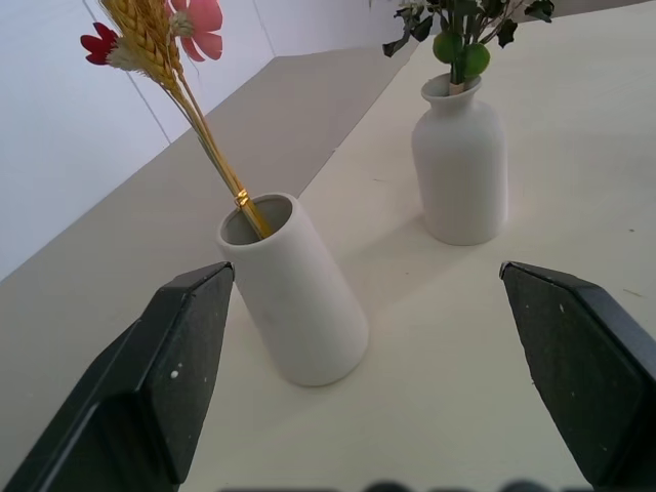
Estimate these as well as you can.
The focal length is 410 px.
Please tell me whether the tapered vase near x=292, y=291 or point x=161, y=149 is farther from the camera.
point x=161, y=149
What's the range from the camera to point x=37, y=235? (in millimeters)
~602 millimeters
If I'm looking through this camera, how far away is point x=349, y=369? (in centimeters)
~30.1 centimeters
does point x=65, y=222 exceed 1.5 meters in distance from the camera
nope
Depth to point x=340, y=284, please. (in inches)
~11.2 inches
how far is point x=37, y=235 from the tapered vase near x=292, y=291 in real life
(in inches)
~21.6 inches
